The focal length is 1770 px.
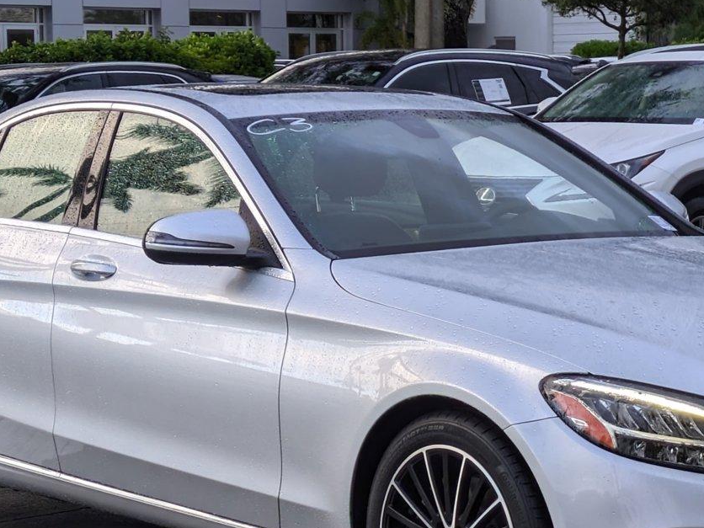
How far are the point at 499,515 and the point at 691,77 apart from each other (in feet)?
30.0

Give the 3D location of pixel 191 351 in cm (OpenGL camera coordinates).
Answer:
(-48, -26, -527)

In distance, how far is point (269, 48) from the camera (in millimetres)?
33029

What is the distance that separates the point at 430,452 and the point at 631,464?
605 millimetres

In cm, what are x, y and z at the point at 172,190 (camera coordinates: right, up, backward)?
(-57, 23, -567)

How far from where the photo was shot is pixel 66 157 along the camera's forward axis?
6.12 meters

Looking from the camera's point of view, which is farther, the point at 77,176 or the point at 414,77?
the point at 414,77

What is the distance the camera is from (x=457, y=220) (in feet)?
17.9

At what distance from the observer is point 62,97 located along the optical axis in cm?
640

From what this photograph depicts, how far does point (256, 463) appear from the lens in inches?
199

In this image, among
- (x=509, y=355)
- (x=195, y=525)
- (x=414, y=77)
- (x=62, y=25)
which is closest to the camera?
(x=509, y=355)

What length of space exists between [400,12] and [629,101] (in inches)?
1588

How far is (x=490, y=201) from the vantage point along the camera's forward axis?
5610mm

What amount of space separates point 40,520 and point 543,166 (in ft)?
7.71

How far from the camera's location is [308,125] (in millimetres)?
5674

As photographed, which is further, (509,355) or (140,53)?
(140,53)

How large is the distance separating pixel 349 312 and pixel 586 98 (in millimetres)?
8856

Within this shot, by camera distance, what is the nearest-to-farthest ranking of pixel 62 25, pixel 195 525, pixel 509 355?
pixel 509 355, pixel 195 525, pixel 62 25

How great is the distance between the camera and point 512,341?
4463 millimetres

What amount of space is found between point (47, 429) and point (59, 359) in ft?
0.80

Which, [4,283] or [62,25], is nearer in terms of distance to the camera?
[4,283]

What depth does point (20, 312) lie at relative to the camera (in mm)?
5946

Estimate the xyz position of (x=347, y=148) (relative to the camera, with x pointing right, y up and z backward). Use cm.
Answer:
(-1, 36, -558)
